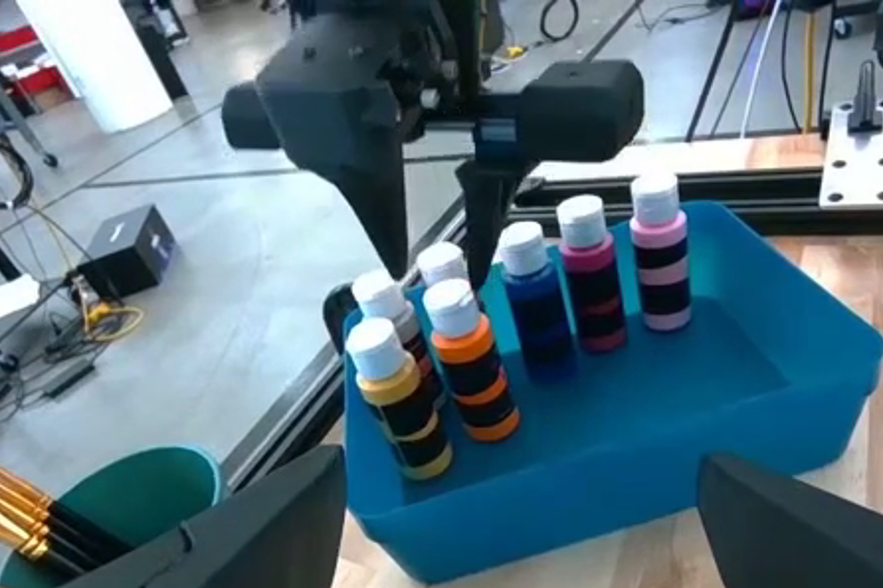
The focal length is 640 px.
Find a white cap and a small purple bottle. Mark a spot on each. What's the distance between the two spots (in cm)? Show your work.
White cap: pixel (452, 307), depth ≈ 33.4 cm
Small purple bottle: pixel (531, 280), depth ≈ 37.8 cm
Gap across the image ≈ 5.0 cm
Depth gap = 37.8 - 33.4 = 4.4 cm
Distance = √(gap across the image² + depth gap²) = √(5.0² + 4.4²) = 6.7 cm
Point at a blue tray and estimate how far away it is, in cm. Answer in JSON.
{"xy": [624, 454], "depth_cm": 28.0}
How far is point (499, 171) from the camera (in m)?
0.271
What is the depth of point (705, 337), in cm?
41.2
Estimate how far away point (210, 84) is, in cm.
560.3
